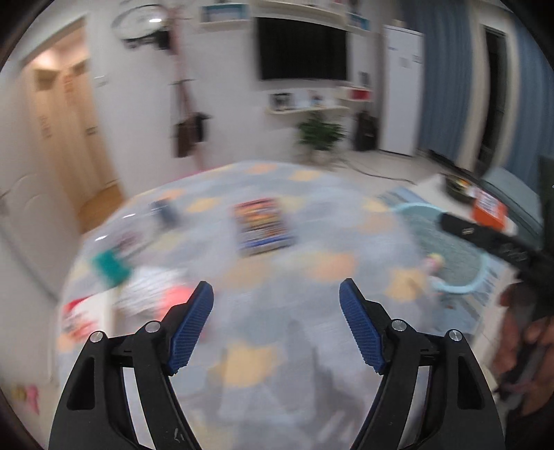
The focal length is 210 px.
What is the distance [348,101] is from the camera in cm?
203.9

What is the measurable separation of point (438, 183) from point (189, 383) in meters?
1.444

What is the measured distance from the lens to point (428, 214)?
0.443 m

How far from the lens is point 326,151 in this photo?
1.984 m

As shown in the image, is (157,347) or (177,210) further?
(177,210)

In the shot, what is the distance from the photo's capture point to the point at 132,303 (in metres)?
0.214

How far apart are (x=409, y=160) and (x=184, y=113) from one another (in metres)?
2.548

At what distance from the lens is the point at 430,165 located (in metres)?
2.127

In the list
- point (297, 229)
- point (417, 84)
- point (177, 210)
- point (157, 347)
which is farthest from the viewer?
point (417, 84)

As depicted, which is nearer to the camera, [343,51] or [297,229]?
[297,229]

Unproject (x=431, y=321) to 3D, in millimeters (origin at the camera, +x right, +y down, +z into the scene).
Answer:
(168, 100, 171)

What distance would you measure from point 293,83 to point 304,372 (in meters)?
2.115

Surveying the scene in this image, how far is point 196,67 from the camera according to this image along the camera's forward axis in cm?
120.8

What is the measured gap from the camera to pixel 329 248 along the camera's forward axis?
0.867 ft

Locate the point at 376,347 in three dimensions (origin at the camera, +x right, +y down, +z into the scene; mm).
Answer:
(37, 44, 64)

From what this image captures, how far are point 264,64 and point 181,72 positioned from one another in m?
0.717

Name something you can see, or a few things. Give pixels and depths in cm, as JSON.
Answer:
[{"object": "dark-capped bottle", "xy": [163, 209], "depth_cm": 28.6}, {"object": "table", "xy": [277, 312], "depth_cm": 20.7}]

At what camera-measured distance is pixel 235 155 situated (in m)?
1.819
